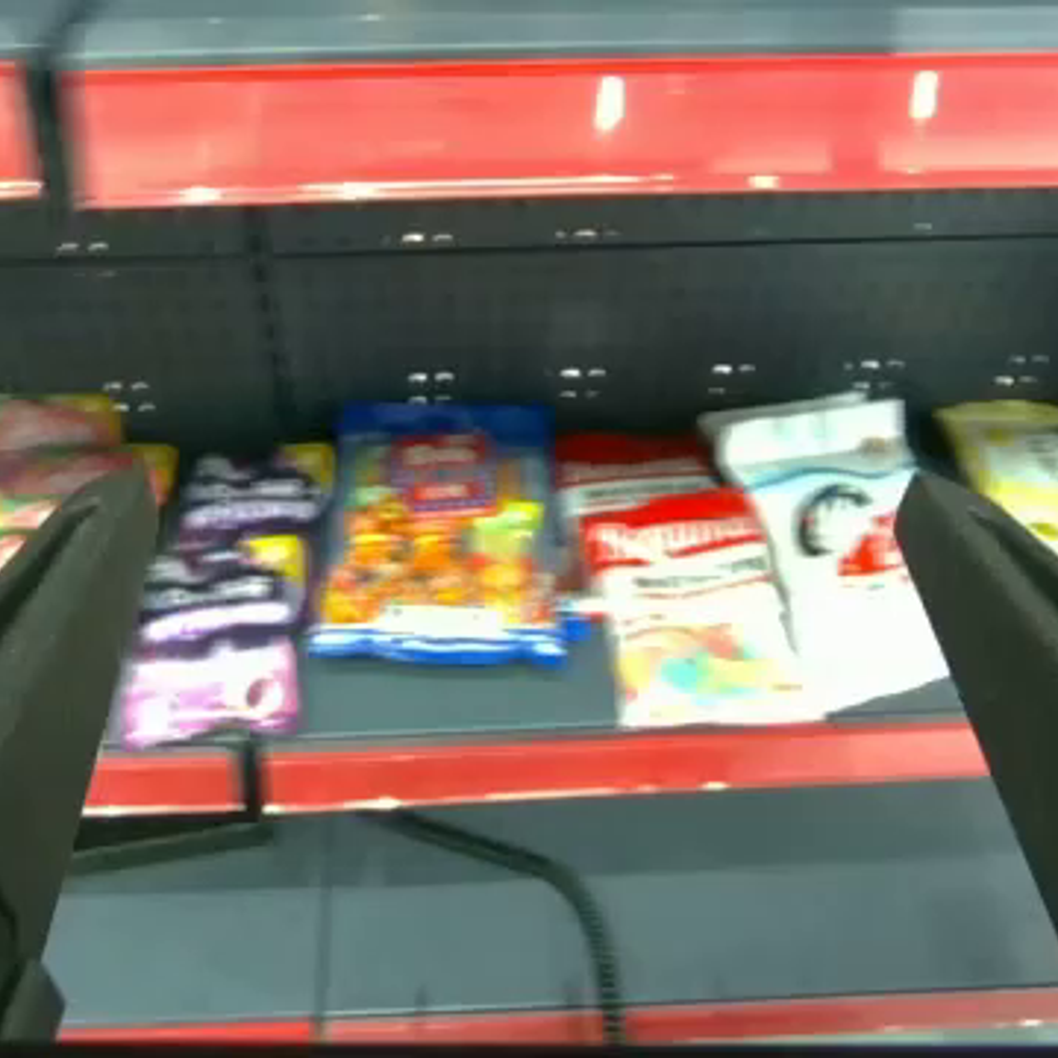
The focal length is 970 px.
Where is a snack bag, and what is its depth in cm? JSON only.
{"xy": [439, 586], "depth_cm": 63.9}
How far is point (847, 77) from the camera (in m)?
0.29
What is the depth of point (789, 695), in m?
0.62
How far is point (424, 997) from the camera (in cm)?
87.2
